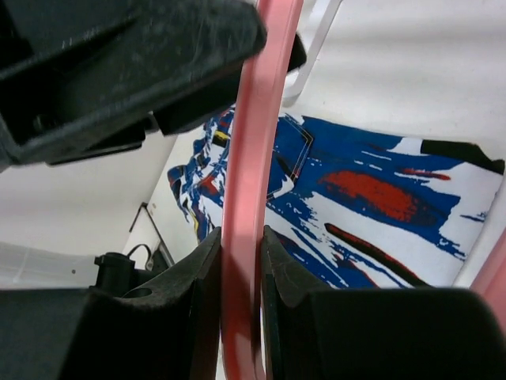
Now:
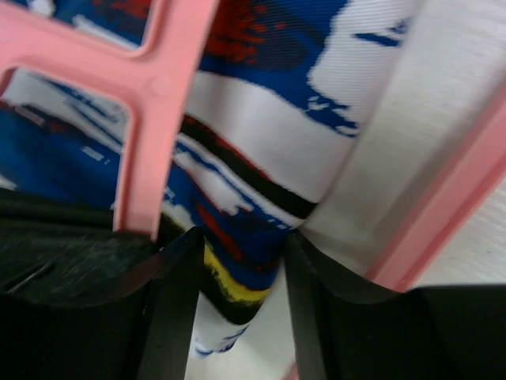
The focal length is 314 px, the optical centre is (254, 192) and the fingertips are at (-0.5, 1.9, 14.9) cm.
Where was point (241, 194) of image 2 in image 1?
[398, 285]
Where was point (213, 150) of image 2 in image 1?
[381, 261]
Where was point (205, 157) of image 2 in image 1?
[376, 264]
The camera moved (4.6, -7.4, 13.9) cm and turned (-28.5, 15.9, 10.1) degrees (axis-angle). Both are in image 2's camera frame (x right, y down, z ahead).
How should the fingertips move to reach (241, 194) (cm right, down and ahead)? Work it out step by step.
In image 1: (398, 285)
Lens distortion: small
Without the rotation = (398, 285) rotated by (28.5, -15.9, -10.1) degrees = (300, 107)
Shift in y = 107 − 194 = -87 px
Pixels from centre = 107 − 192 = -85 px
Depth = (focal length × move down − pixels from centre × move ahead) ÷ shift = (314 × (-7.4) − (-85) × 13.9) ÷ (-87) = (-2323.6 − (-1181.5)) ÷ (-87) = -1142.1 ÷ (-87) = 13.1 cm
Right of the camera = (x − centre x) × depth ÷ focal length = (241 − 254) × 13.1 ÷ 314 = -0.5 cm
Down from the camera = (y − centre y) × depth ÷ focal length = (194 − 192) × 13.1 ÷ 314 = 0.1 cm
Offset = (right, down, depth) − fingertips = (-0.5, 0.1, 13.1) − (-0.5, 1.9, 14.9) = (0.0, -1.8, -1.8) cm
Would closing now pinch that exact spot? no
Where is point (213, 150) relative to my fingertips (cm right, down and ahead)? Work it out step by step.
In image 1: (381, 261)
Lens distortion: small
Without the rotation = (381, 261) rotated by (28.5, -15.9, -10.1) degrees = (285, 87)
Shift in x = 285 − 213 = 72 px
Pixels from centre = 285 − 254 = 31 px
Depth = (focal length × move right − pixels from centre × move ahead) ÷ shift = (314 × 4.6 − 31 × 13.9) ÷ 72 = (1444.4 − 430.9) ÷ 72 = 1013.5 ÷ 72 = 14.1 cm
Right of the camera = (x − centre x) × depth ÷ focal length = (213 − 254) × 14.1 ÷ 314 = -1.8 cm
Down from the camera = (y − centre y) × depth ÷ focal length = (150 − 192) × 14.1 ÷ 314 = -1.9 cm
Offset = (right, down, depth) − fingertips = (-1.8, -1.9, 14.1) − (-0.5, 1.9, 14.9) = (-1.3, -3.8, -0.8) cm
Would closing now pinch that exact spot? no
